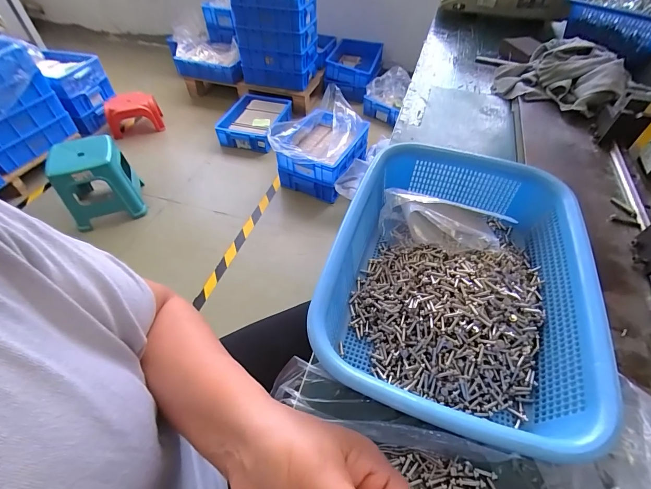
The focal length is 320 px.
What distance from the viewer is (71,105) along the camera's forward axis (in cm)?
189.6

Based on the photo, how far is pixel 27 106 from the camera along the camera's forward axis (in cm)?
159.4

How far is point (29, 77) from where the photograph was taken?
1576 mm

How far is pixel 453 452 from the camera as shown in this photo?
9.22 inches

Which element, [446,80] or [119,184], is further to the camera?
[119,184]

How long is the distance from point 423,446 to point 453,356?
2.76 inches

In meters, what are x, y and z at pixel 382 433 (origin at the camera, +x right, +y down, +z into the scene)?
(0.043, 0.143, 0.246)

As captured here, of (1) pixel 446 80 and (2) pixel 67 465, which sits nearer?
(2) pixel 67 465

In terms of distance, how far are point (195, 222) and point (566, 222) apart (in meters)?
1.478

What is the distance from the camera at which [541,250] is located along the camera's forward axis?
1.092ft

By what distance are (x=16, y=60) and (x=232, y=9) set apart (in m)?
1.267

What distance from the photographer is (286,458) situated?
189mm

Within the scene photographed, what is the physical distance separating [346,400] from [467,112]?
20.68 inches

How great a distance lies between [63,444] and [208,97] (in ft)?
8.432

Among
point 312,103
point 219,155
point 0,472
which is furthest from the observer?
point 312,103

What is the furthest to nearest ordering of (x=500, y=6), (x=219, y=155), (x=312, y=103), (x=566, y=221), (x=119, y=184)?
(x=312, y=103)
(x=219, y=155)
(x=119, y=184)
(x=500, y=6)
(x=566, y=221)

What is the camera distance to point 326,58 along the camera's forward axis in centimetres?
226.3

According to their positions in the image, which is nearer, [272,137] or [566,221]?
[566,221]

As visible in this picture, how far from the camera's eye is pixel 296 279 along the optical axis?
122.0cm

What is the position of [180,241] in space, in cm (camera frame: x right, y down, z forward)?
(-67.4, -1.3, 150.8)

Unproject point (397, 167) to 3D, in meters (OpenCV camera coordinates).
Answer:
(0.088, -0.094, 0.396)

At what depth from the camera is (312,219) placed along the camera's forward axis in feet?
4.810

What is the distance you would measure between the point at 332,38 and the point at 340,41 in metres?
0.066
